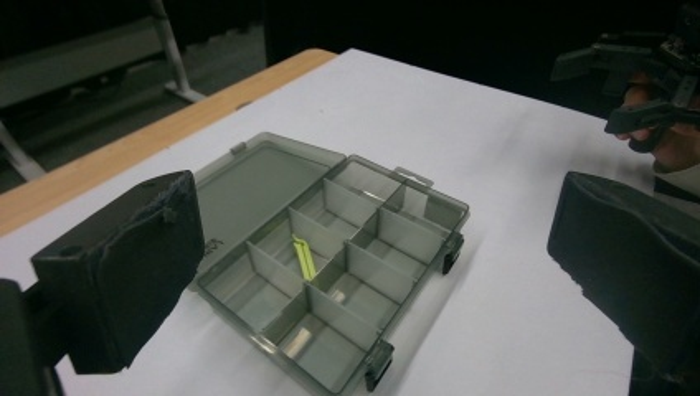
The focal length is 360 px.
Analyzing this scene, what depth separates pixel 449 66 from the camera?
0.990 meters

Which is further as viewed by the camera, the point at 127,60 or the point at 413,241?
the point at 127,60

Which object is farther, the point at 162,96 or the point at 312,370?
the point at 162,96

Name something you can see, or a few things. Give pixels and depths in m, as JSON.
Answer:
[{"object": "compartment box", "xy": [331, 264], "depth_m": 0.278}]

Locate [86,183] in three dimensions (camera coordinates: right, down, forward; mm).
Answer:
(-304, -17, 410)

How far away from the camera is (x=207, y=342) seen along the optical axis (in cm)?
26.6

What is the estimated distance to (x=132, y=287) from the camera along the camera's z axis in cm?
6.5

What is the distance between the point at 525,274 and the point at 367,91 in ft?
1.206

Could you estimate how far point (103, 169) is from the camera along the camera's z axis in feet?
1.424

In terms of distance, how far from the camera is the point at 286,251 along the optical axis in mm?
327

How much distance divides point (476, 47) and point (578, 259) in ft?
3.170

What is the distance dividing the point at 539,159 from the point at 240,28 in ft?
9.010

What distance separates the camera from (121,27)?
1618 millimetres

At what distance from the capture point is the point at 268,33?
1549 mm

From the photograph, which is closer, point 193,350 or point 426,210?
point 193,350

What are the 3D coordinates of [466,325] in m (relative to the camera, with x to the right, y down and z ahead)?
(0.091, 0.100, 0.280)

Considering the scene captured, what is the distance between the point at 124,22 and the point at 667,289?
208.7 centimetres

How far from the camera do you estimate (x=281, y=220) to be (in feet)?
1.038
